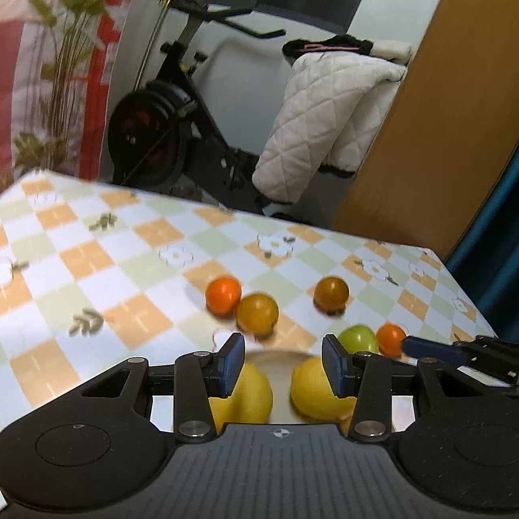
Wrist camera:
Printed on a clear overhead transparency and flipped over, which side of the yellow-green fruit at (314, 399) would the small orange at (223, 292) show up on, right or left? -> right
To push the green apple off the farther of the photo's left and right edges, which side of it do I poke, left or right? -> right
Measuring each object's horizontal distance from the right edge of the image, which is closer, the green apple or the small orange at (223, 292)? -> the green apple
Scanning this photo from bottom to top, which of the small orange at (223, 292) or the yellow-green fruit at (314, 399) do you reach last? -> the small orange
